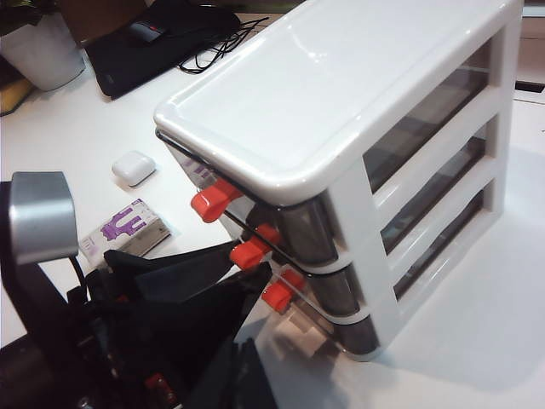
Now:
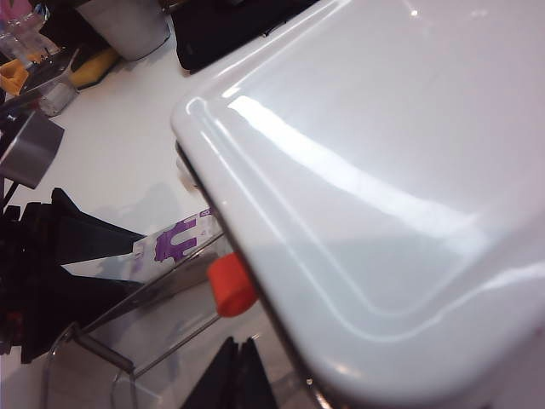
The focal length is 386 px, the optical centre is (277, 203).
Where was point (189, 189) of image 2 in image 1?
[125, 190]
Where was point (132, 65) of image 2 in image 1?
[48, 94]
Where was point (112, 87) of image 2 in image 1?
[30, 114]
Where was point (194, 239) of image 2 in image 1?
[137, 216]
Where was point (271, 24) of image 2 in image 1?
[182, 58]
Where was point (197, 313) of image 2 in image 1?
hidden
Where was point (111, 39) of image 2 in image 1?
[27, 71]
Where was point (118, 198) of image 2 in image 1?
hidden
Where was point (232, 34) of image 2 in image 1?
[149, 66]
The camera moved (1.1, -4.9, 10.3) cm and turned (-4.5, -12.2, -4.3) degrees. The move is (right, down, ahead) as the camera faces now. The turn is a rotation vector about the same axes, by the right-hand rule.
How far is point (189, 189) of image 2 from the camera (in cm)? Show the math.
Same point in image 1: (125, 190)
Lens distortion: small
With the camera's turn undone = (125, 190) rotated by (4.5, 12.2, 4.3) degrees = (216, 153)
Parallax in y = 153 − 189 = -36 px
Pixels from centre = 153 − 203 = -50 px
Depth = (focal length × move down − pixels from centre × move ahead) ÷ parallax = (386 × (-4.9) − (-50) × 10.3) ÷ (-36) = (-1891.4 − (-515)) ÷ (-36) = -1376.4 ÷ (-36) = 38.2 cm
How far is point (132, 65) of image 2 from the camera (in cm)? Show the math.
Same point in image 1: (48, 94)
Lens distortion: small
With the camera's turn undone = (48, 94) rotated by (4.5, 12.2, 4.3) degrees = (153, 59)
Parallax in x = 153 − 132 = 21 px
Pixels from centre = 153 − 277 = -124 px
Depth = (focal length × move right − pixels from centre × move ahead) ÷ parallax = (386 × 1.1 − (-124) × 10.3) ÷ 21 = (424.6 − (-1277.2)) ÷ 21 = 1701.8 ÷ 21 = 81.0 cm
